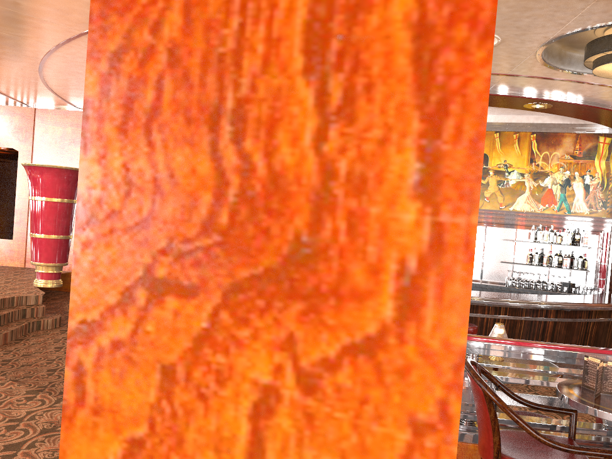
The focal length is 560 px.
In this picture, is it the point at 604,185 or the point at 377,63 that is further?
the point at 604,185

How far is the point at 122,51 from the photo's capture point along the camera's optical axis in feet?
1.58

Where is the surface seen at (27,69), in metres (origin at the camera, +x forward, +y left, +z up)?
(7.96, 3.94, 2.26)

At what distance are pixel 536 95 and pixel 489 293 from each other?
8.43 feet

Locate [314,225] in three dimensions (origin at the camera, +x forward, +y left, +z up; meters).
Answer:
(0.45, -0.01, 0.00)

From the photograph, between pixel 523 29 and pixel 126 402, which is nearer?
pixel 126 402

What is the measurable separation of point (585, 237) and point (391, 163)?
31.1ft

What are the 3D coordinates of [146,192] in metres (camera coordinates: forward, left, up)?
(0.48, 0.14, 0.03)

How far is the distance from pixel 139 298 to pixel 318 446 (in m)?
0.19

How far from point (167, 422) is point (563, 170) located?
9621mm

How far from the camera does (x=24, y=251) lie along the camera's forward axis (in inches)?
437

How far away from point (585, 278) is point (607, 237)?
0.76 m

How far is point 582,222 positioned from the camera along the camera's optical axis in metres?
8.87

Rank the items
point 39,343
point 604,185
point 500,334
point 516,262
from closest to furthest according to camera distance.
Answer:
point 500,334 < point 39,343 < point 604,185 < point 516,262

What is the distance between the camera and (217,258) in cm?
46

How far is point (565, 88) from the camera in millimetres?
6590

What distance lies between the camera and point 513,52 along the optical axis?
17.8ft

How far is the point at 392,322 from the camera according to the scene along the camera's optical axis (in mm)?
432

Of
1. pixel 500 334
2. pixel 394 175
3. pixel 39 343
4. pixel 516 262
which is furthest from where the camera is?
pixel 516 262

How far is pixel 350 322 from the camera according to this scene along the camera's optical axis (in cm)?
44

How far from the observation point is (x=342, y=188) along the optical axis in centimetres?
44

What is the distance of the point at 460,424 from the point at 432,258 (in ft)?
9.40
